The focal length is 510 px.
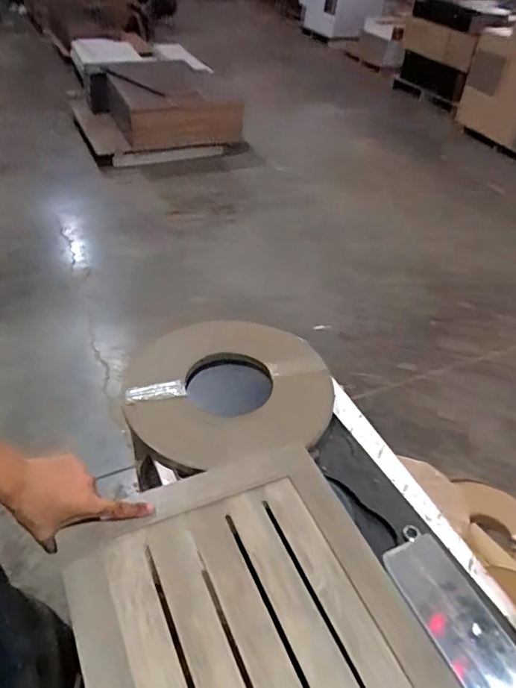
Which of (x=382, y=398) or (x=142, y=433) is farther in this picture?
(x=382, y=398)

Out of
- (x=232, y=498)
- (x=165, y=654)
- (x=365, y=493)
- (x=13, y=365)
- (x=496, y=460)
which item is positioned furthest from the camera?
(x=13, y=365)

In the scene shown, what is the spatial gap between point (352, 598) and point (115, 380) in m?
1.646

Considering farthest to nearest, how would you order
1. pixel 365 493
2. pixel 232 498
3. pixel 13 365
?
pixel 13 365, pixel 365 493, pixel 232 498

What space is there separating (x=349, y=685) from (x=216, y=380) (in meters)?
0.587

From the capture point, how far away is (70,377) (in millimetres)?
2114

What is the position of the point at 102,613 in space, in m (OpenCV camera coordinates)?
(-0.184, 0.318, 0.598)

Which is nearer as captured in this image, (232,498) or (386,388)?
(232,498)

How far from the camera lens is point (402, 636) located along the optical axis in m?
0.615

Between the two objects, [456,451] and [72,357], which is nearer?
[456,451]

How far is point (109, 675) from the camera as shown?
1.826 ft

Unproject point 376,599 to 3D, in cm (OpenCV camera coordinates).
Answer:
(15.2, 32.6, 64.5)

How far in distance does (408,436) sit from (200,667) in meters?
1.659

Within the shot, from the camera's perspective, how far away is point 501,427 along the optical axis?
2010 millimetres

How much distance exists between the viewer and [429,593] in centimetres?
65.7

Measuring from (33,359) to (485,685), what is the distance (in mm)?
2026

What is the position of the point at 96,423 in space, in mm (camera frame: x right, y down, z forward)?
(-610, 300, 1909)

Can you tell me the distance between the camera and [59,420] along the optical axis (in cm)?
193.1

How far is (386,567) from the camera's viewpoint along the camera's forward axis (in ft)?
2.227

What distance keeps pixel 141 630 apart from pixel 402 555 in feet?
1.154

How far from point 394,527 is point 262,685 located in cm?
32.8

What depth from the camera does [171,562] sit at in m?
0.652

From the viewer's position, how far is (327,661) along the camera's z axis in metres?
0.590
